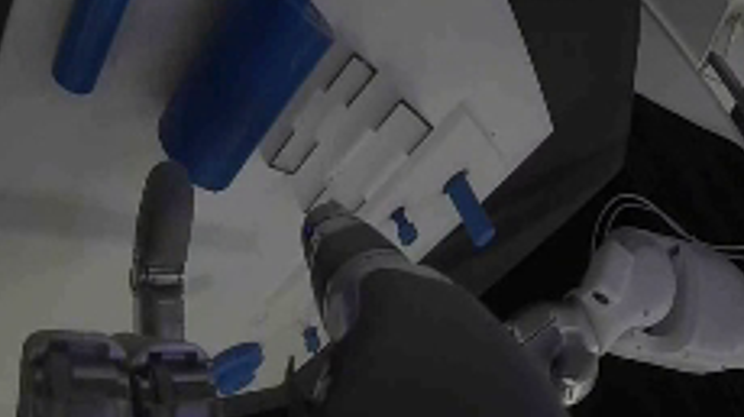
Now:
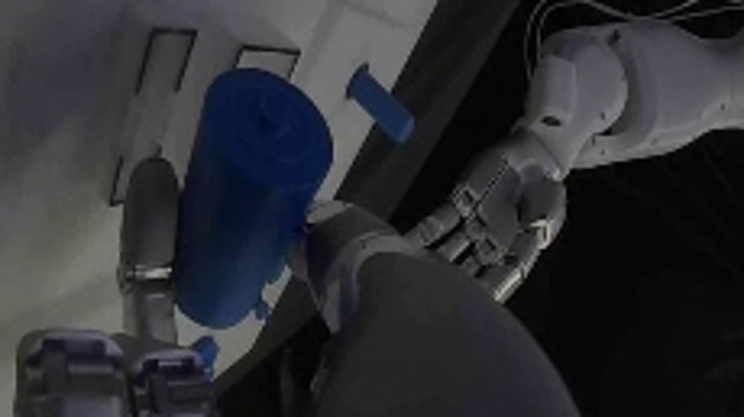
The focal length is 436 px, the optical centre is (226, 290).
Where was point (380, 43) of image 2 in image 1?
[481, 161]
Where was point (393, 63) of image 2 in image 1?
[486, 182]
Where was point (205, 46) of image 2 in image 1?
[376, 88]
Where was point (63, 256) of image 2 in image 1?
[210, 191]
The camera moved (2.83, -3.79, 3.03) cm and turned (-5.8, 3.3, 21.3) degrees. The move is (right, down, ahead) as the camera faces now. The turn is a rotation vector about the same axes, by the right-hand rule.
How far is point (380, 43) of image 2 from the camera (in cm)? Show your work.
Match in image 1: (481, 161)
Lens distortion: too large to triangulate
Depth ~ 25.0 cm
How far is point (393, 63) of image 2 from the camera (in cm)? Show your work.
Match in image 1: (486, 182)
Lens distortion: too large to triangulate
Depth ~ 28.9 cm
